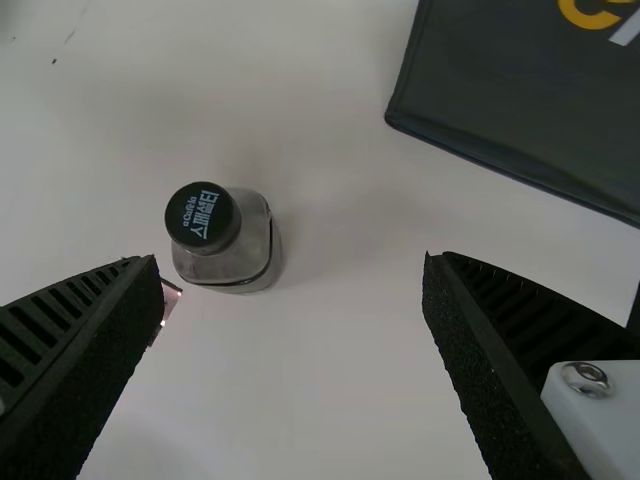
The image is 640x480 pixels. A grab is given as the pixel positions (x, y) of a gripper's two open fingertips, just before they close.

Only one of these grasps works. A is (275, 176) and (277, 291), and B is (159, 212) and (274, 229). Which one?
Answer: B

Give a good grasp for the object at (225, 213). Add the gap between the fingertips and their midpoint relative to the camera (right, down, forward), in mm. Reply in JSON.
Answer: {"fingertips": [[156, 262], [270, 194]], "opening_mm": 81, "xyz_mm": [-66, -7, 245]}

